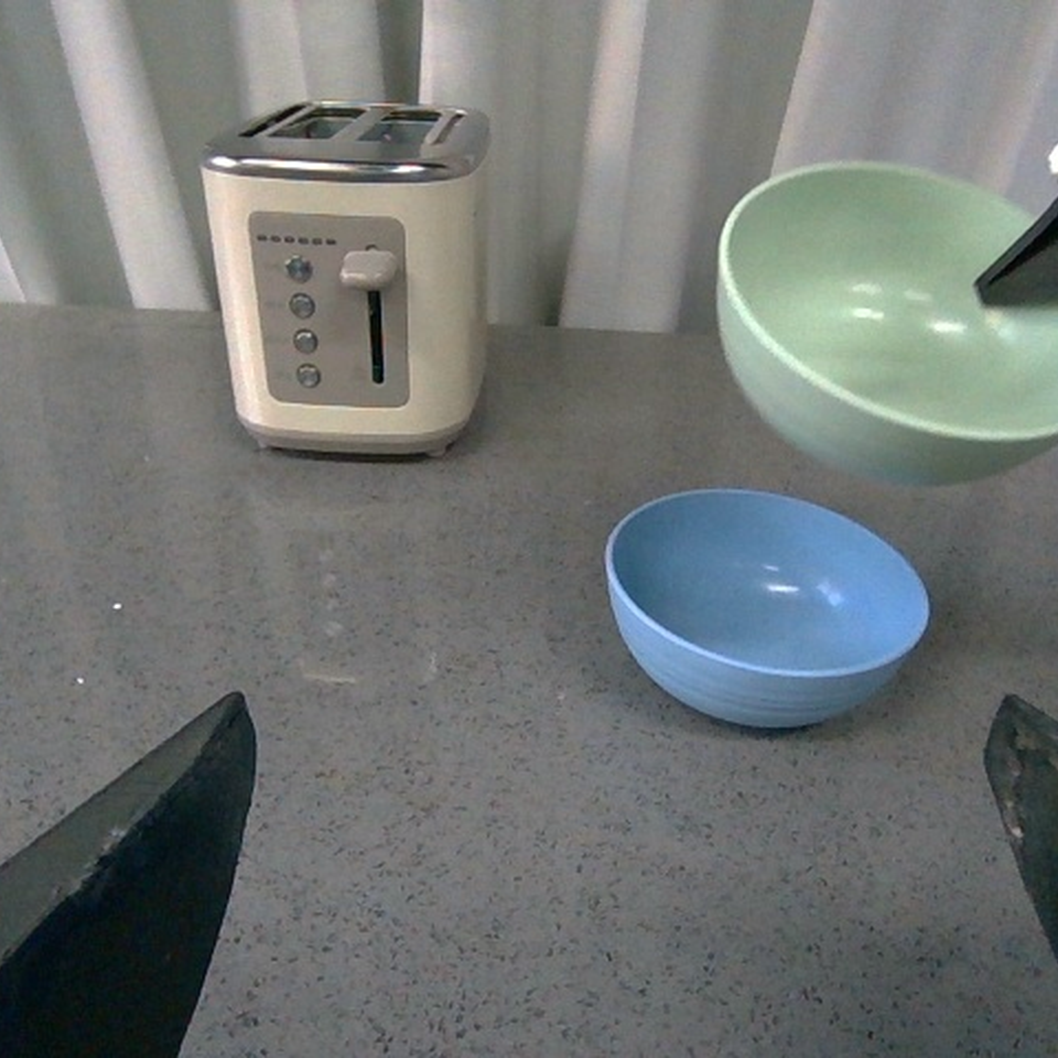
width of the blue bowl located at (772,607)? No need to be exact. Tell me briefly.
Somewhere near 129 millimeters.
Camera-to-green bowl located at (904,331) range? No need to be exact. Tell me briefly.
Looks like 375 millimeters.
